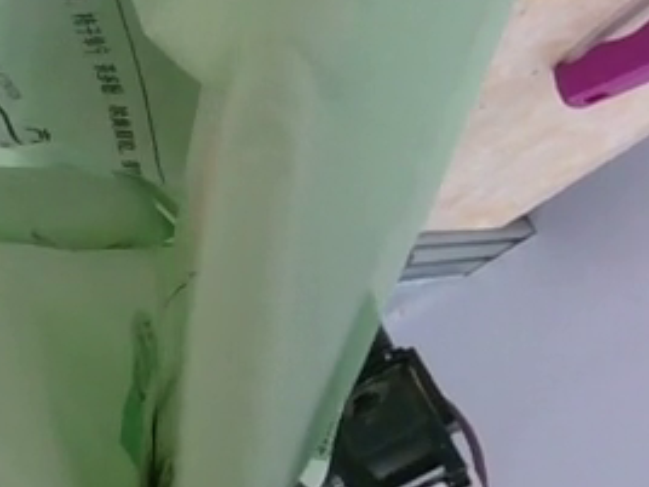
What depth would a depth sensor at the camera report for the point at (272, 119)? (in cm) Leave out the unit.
8.2

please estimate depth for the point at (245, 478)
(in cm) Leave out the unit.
7.2

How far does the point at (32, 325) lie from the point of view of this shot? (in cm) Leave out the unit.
8.5

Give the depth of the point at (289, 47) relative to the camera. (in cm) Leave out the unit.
8.3

